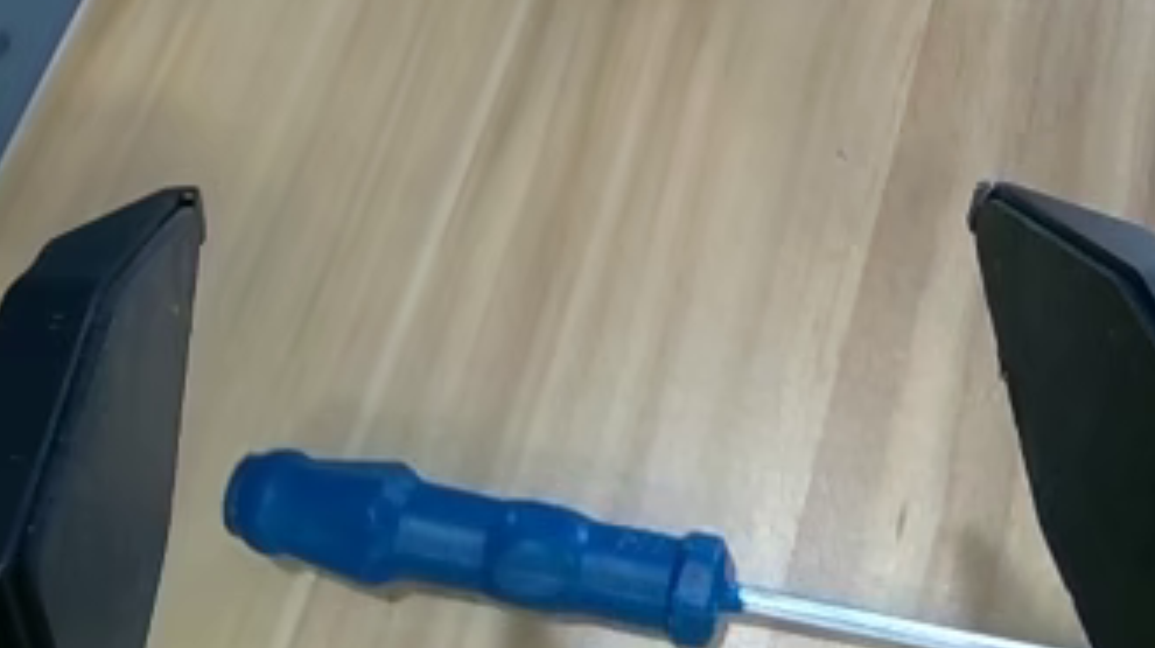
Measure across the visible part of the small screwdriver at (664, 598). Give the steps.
Real span ≈ 1.9 cm
Edges: (656, 640), (677, 533)
Span in pixels = √((677 − 656)² + (640 − 533)²) = 109 px
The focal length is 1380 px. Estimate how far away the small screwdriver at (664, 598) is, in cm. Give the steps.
Distance = focal length × real span / span in pixels = 1380 × 1.9 / 109 = 24.1 cm
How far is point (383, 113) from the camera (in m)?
0.293
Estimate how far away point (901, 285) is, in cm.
25.7
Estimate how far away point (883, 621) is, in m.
0.233
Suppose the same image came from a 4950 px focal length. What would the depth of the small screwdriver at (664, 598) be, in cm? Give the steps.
Distance = focal length × real span / span in pixels = 4950 × 1.9 / 109 = 86.3 cm
